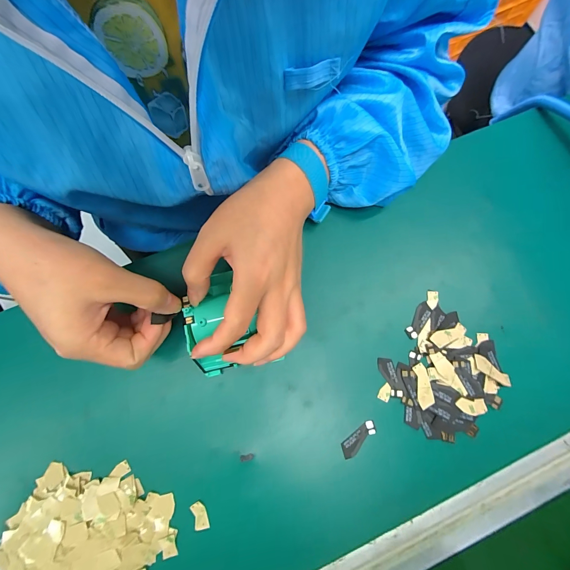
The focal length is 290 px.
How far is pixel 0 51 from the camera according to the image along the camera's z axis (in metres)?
0.146

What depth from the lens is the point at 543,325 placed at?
34.4 centimetres

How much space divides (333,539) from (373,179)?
1.000 feet

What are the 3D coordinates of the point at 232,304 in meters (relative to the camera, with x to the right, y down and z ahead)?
(-0.037, 0.014, 0.208)

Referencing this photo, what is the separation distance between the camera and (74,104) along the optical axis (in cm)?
16.8

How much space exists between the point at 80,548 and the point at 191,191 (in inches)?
11.08

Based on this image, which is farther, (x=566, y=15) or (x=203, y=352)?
(x=566, y=15)

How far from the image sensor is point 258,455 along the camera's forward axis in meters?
0.249

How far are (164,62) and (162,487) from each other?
12.37 inches

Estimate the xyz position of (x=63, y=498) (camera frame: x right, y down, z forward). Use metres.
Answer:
(-0.177, 0.170, 0.234)

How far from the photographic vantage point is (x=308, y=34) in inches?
7.22

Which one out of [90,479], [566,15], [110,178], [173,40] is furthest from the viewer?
[566,15]

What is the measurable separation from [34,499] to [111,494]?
0.190ft

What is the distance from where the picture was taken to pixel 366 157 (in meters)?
0.249

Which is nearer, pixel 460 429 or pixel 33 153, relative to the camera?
pixel 33 153

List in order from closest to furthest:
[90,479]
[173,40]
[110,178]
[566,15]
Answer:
[173,40] < [110,178] < [90,479] < [566,15]

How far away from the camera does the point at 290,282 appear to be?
228mm

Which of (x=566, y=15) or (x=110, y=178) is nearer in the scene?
(x=110, y=178)

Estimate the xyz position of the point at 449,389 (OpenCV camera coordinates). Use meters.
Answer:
(0.146, 0.092, 0.260)

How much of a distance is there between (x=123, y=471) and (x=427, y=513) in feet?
0.836

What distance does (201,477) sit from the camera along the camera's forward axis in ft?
0.803

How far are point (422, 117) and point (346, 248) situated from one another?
0.132 metres

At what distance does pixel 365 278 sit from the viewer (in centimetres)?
28.8
